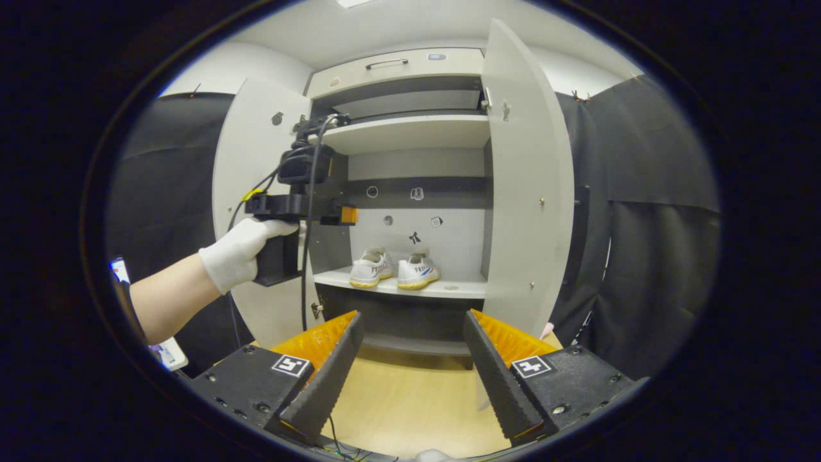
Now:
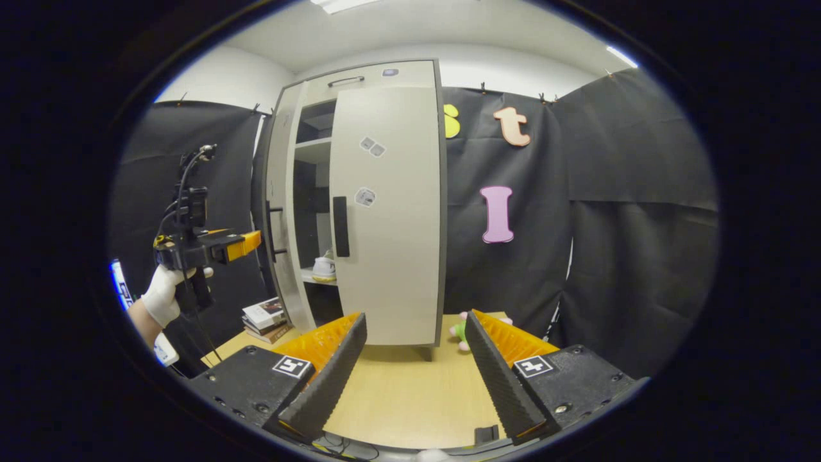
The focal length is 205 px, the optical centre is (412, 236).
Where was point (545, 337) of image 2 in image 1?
[573, 340]
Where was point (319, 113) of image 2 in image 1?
[353, 98]
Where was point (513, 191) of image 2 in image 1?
hidden
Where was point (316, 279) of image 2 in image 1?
[354, 284]
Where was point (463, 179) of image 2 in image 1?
hidden
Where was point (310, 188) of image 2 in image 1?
[343, 181]
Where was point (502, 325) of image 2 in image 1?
on the gripper
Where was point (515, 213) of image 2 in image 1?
hidden
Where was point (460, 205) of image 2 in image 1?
hidden
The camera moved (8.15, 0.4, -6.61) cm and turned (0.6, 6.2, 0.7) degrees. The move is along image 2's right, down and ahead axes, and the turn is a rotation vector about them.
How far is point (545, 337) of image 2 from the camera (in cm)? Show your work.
Same point in image 1: (573, 340)
Lens distortion: too large to triangulate
Depth by eye ~ 103.3 cm
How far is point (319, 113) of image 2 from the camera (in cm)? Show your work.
Same point in image 1: (353, 98)
Lens distortion: too large to triangulate
Depth by eye ~ 50.7 cm
